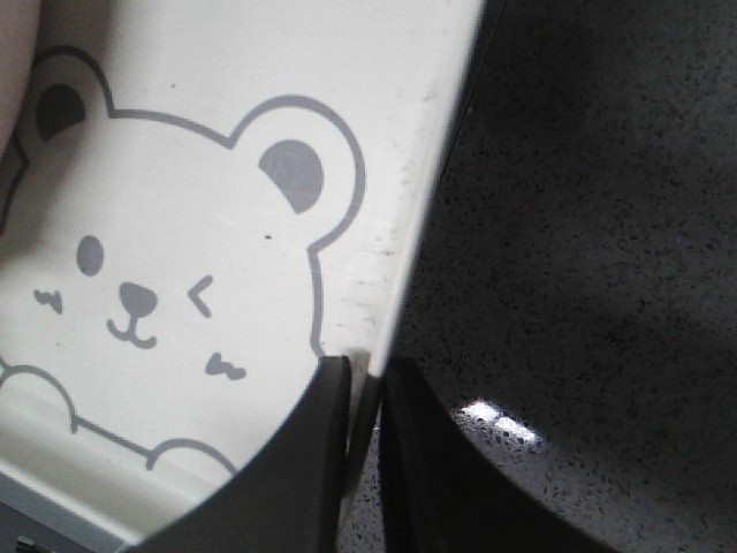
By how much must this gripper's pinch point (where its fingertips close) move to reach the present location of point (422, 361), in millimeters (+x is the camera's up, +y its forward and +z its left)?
(-15, 128, -22)

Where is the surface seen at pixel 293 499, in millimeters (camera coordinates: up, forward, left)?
(-29, 68, 9)

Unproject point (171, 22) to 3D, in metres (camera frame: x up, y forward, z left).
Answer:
(0.055, 0.133, 0.047)

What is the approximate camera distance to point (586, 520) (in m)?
0.22

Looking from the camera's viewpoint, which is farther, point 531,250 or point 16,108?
point 531,250

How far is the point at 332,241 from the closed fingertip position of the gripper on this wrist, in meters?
0.04

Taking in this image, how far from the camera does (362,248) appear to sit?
125 millimetres

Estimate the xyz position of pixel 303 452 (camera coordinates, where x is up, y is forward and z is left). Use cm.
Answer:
(-2.7, 8.0, 0.9)

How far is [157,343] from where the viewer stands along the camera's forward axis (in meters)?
0.14

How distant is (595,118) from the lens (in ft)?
0.78

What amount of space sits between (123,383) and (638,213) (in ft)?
0.64

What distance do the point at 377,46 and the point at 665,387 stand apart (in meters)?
0.17

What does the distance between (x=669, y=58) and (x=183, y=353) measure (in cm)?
21.4

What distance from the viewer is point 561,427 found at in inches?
8.87

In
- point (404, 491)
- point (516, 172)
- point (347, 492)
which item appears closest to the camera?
point (404, 491)

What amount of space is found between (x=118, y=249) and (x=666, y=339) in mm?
192

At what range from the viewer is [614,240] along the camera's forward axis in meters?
0.23

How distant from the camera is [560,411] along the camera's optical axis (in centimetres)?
22.6

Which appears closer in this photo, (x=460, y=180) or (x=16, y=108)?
(x=16, y=108)

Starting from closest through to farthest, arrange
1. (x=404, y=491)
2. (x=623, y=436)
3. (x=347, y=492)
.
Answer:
(x=404, y=491) → (x=347, y=492) → (x=623, y=436)

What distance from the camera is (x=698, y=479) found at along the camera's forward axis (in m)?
0.21

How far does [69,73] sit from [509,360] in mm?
184

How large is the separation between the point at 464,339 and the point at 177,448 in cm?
13.5

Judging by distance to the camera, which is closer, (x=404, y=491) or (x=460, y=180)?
(x=404, y=491)

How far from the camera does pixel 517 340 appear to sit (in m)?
0.23

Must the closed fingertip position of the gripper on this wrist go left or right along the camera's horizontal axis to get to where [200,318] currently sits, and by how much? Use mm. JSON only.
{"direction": "left", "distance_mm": 41}

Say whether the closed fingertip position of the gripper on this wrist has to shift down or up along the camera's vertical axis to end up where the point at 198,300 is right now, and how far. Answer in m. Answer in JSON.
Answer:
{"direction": "up", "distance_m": 0.020}
